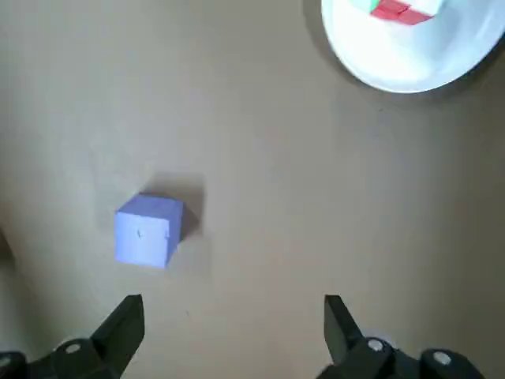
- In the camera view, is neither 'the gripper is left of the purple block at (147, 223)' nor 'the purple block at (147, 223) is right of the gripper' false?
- no
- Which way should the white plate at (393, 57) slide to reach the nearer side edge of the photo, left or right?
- right
